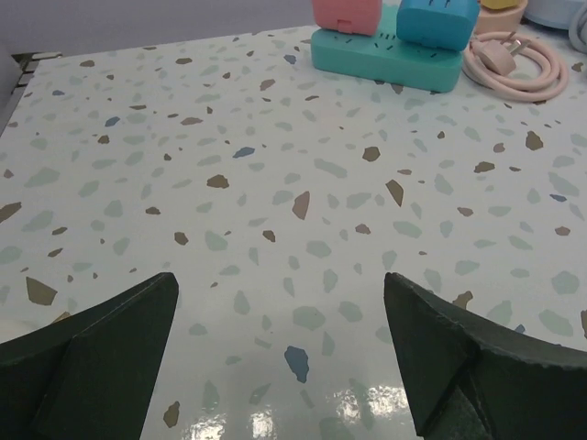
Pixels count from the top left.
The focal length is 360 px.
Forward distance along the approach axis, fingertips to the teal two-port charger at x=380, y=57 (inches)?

Around 10.5in to go.

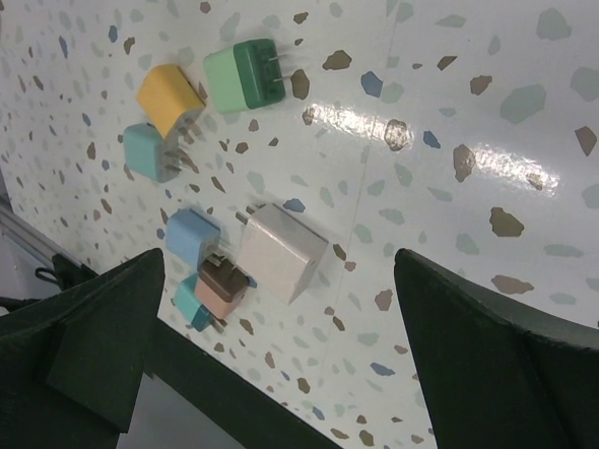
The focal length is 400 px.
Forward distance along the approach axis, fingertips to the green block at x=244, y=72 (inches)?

Around 5.7in to go.

